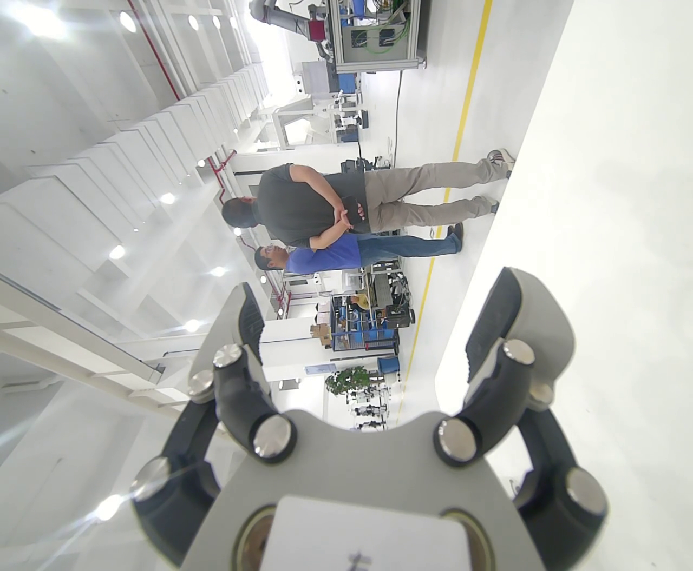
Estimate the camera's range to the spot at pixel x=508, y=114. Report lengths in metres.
1.333
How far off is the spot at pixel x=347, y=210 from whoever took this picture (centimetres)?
139.4
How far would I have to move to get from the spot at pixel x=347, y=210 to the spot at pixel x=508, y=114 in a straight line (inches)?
40.8
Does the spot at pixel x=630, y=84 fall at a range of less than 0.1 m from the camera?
No
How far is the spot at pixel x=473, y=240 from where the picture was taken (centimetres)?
187.0
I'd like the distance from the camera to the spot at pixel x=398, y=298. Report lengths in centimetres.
460.5
